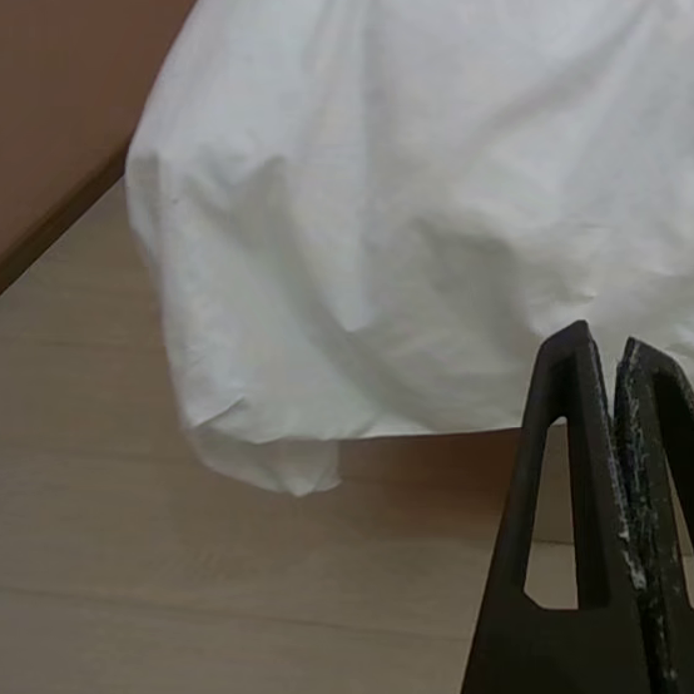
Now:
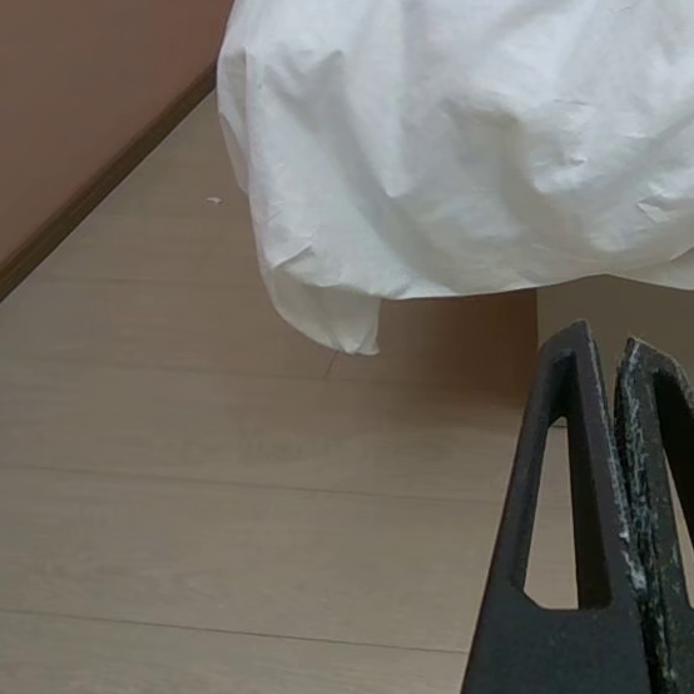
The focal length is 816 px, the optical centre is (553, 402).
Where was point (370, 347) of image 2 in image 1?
[328, 481]
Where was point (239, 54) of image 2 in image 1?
[151, 157]
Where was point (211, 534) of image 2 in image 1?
[142, 674]
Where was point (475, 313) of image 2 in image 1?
hidden
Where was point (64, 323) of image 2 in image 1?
out of view
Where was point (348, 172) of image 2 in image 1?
[294, 300]
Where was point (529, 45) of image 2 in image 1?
[526, 153]
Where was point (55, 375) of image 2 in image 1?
out of view
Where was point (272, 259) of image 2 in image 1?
[194, 416]
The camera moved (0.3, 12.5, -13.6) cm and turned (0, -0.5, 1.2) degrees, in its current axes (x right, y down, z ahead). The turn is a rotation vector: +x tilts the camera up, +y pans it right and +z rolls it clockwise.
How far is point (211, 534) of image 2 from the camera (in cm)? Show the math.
Same point in image 1: (142, 674)
Lens distortion: small
With the camera's turn undone = (142, 674) rotated by (0, 0.5, -1.2) degrees = (157, 681)
Shift in y = 681 - 534 = 147 px
Pixels from centre = 681 - 402 = 279 px
Depth = (focal length · move down - pixels from centre · move ahead) / shift = (816 · 12.5 - 279 · (-13.6)) / 147 = (10200 - (-3794.4)) / 147 = 13994.4 / 147 = 95.2 cm
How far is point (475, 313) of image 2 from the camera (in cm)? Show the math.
Same point in image 1: hidden, so can't triangulate
Depth ≈ 123.0 cm
